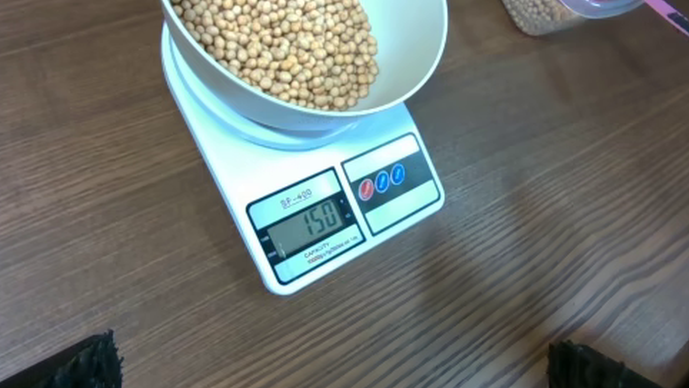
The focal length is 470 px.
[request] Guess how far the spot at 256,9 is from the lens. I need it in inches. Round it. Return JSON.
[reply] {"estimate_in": 11}
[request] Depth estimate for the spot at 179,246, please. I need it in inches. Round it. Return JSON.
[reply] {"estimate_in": 11}
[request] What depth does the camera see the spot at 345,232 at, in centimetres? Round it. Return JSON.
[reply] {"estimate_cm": 31}
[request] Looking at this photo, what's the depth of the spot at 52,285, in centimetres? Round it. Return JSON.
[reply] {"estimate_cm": 25}
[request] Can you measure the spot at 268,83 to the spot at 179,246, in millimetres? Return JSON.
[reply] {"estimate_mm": 112}
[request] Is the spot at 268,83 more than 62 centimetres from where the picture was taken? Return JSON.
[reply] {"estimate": false}
